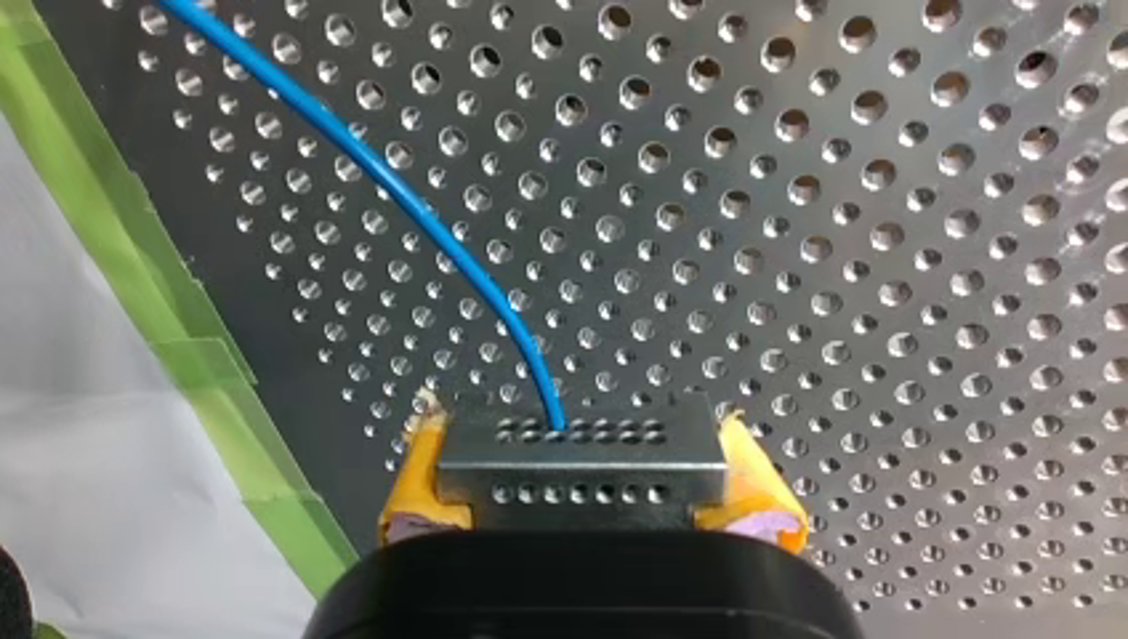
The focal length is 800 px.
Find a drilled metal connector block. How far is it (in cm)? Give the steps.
Location: (621, 472)
Edge pixels: (440, 464), (724, 461)
Size in pixels = sqrt((724 - 440)**2 + (464 - 461)**2) = 284 px
Physical size ~ 4.0 cm
Depth = focal length * physical size / size in pixels = 800 * 4.0 / 284 = 11.3 cm
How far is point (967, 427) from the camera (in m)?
0.271
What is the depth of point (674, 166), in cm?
24.0
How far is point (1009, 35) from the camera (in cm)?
20.0
